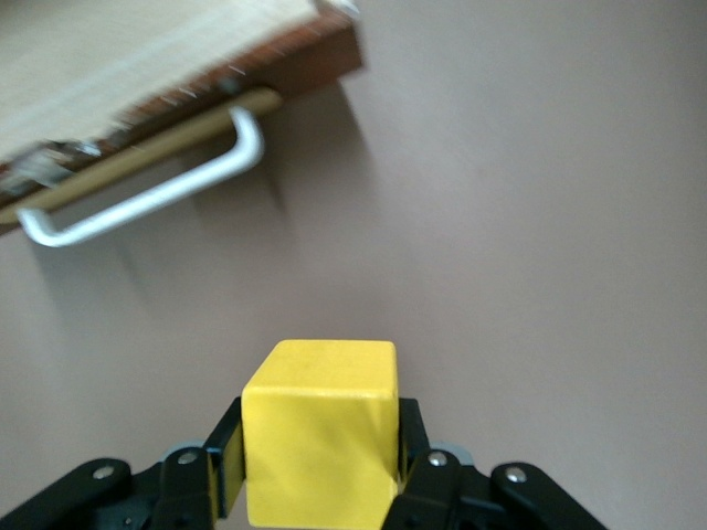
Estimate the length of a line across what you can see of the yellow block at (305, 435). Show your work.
Actual span ≈ 4.7 cm
Opposite edges: (243, 435), (397, 435)
Span in the image = 397 - 243 = 154 px
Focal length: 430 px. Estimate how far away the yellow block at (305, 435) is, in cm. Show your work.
Distance from the camera = focal length × actual span / span in the image = 430 × 4.7 / 154 = 13.1 cm
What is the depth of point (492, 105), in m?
0.376
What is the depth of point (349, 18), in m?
0.210
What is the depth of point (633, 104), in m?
0.362
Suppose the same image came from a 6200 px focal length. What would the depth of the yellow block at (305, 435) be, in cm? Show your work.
Distance from the camera = focal length × actual span / span in the image = 6200 × 4.7 / 154 = 189.2 cm
